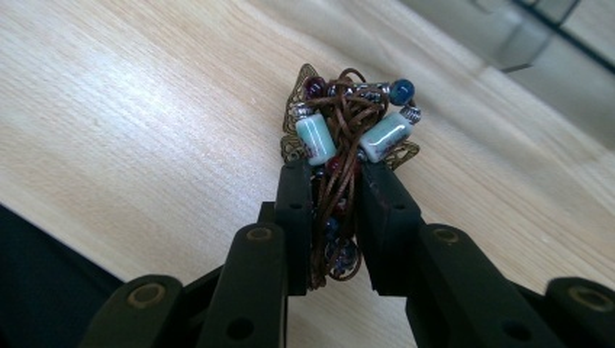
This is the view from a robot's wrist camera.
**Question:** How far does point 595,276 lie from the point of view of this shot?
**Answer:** Estimated at 12.9 centimeters.

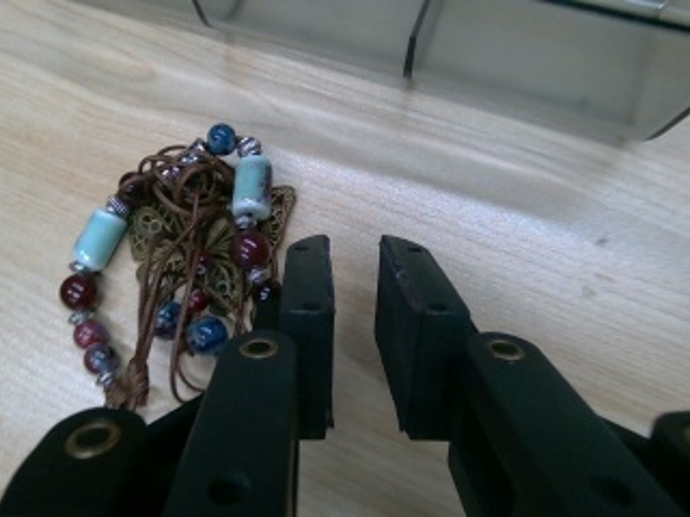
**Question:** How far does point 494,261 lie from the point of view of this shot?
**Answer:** Estimated at 12.3 centimeters.

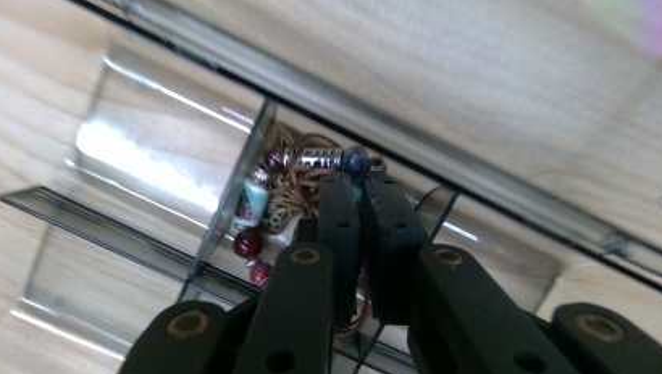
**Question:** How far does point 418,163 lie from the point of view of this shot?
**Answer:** Estimated at 12.4 centimeters.

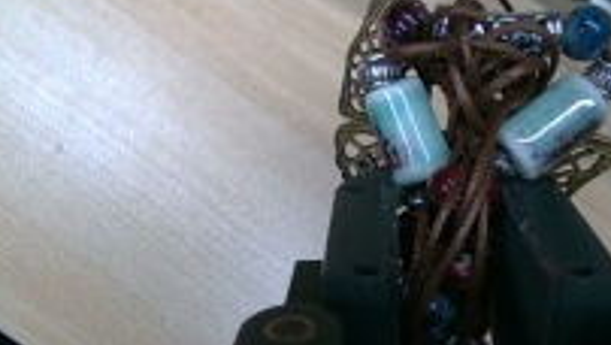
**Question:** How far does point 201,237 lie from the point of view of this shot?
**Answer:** Estimated at 17.8 centimeters.

